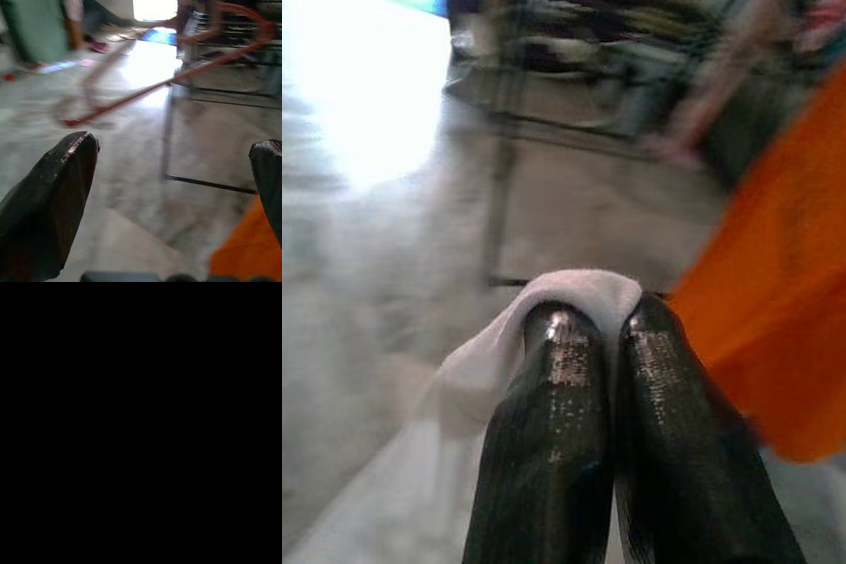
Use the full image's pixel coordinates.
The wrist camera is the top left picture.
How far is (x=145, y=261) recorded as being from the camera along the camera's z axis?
80.4 centimetres

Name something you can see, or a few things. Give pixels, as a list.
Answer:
- reddish hanger (198, 61)

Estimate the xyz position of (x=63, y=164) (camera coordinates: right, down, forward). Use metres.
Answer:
(-0.023, 0.007, 0.071)

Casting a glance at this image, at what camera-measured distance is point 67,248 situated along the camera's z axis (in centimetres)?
7.3

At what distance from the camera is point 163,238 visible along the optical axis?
847 mm

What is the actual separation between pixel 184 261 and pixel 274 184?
32.42 inches

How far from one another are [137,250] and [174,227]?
0.15 meters

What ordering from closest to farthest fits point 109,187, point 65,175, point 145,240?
1. point 65,175
2. point 145,240
3. point 109,187

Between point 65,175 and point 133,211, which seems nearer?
point 65,175

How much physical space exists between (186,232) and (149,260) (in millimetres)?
165

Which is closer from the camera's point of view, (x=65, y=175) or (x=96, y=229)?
(x=65, y=175)

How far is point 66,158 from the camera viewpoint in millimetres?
73

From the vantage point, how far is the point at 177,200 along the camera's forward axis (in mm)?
939

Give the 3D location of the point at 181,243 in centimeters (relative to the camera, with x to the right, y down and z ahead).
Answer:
(14.2, 36.1, 83.3)

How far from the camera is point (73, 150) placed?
0.08 m

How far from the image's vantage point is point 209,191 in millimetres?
962

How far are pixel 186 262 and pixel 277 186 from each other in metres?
0.82

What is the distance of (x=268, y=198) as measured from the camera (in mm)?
84
